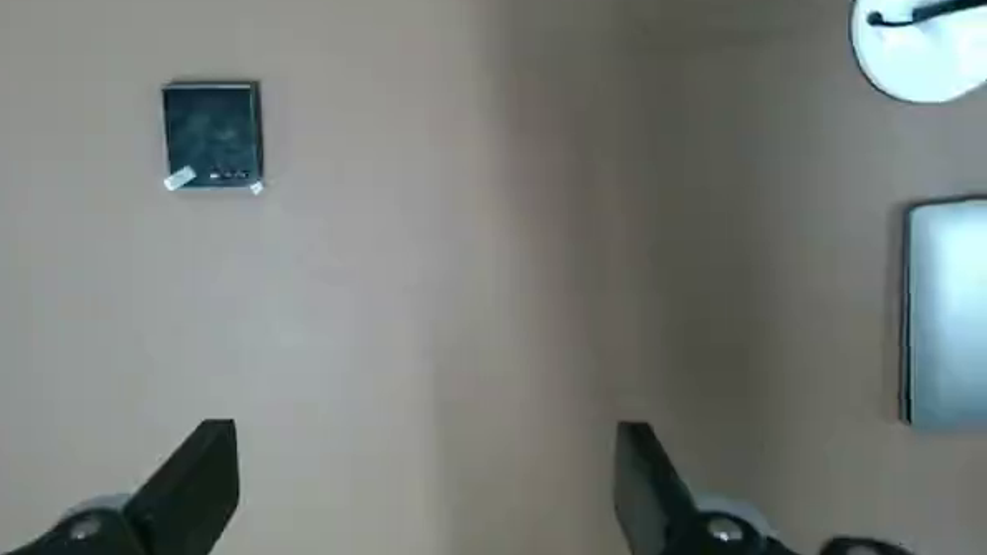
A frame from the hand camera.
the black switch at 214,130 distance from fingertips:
43.7 centimetres.
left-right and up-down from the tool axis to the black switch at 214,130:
20.3 centimetres left, then 7.9 centimetres up.
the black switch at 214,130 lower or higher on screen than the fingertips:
Higher.
